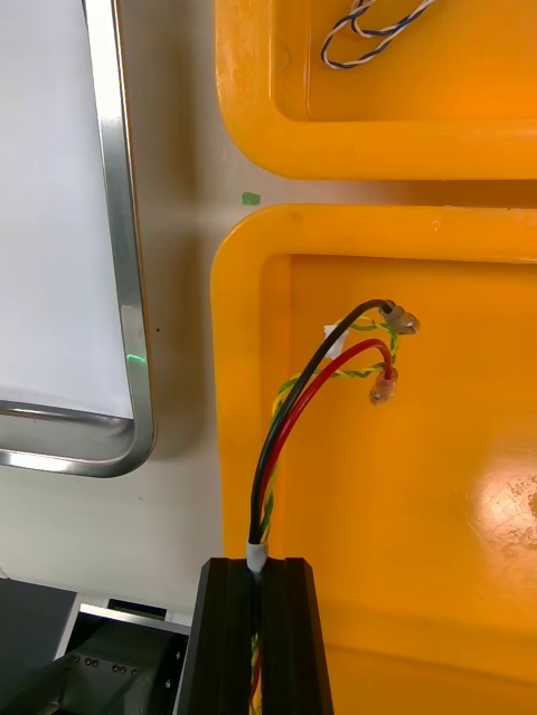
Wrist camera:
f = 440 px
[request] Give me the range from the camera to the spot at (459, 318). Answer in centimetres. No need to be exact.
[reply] Roughly 20 cm.
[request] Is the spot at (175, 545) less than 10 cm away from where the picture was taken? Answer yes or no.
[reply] No.
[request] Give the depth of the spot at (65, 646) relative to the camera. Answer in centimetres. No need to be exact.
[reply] Roughly 58 cm.
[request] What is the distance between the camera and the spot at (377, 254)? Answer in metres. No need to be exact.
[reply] Roughly 0.13 m.
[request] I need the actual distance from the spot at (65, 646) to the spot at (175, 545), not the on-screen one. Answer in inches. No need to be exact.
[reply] Roughly 17 in.
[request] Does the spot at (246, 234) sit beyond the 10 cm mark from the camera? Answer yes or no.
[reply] Yes.
